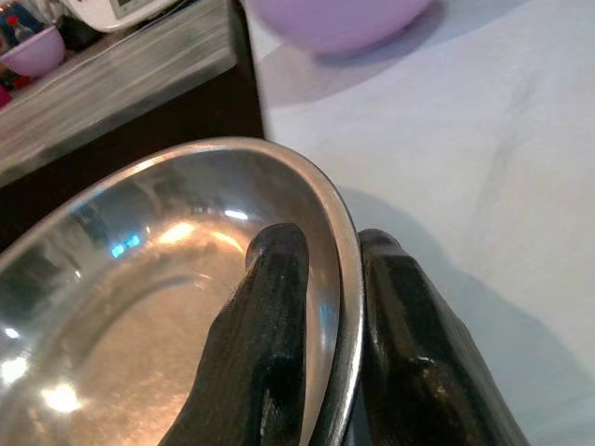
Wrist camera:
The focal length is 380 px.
Operator: Range to the steel plate at <139, 307>?
Options: 9.5 inches | 6.6 inches | 3.2 inches | 4.6 inches
Robot: 6.6 inches
Operator: How far from the camera would you say the surface at <299, 27> is?
Options: 7.5 inches | 3.6 inches
Robot: 7.5 inches
Operator: What is the depth value of the surface at <277, 346>?
Options: 2.4 inches | 1.2 inches | 4.7 inches
Robot: 2.4 inches
Operator: How far from the surface at <476, 295> is the steel plate at <139, 307>?
Options: 5.4 inches | 3.3 inches | 14.5 inches | 8.8 inches
Robot: 5.4 inches
Operator: Can you tell how far the surface at <476, 295> is from the camera?
Options: 6.7 inches | 3.8 inches
Robot: 3.8 inches
Operator: Is it the surface at <157, 319> or the surface at <348, 240> that's closer to the camera?
Options: the surface at <348, 240> | the surface at <157, 319>
Robot: the surface at <348, 240>
Operator: How far is the surface at <225, 178> from me, looking through this camera?
Options: 1.6 inches | 3.1 inches | 6.1 inches
Robot: 6.1 inches
Operator: Report the depth value at the surface at <411, 186>.
Options: 5.3 inches | 11.8 inches | 7.9 inches
Robot: 5.3 inches
